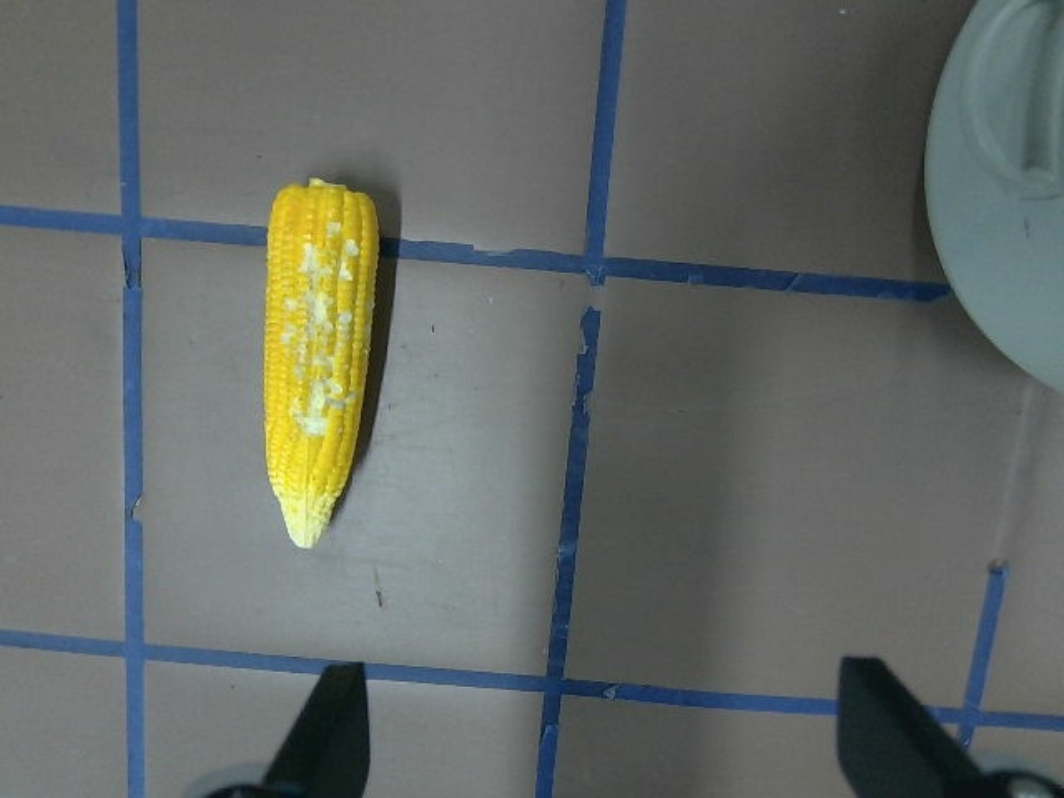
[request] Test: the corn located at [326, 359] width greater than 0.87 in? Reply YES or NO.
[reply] YES.
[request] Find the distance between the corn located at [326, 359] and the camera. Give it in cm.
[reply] 36.0 cm.
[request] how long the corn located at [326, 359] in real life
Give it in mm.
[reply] 182 mm.
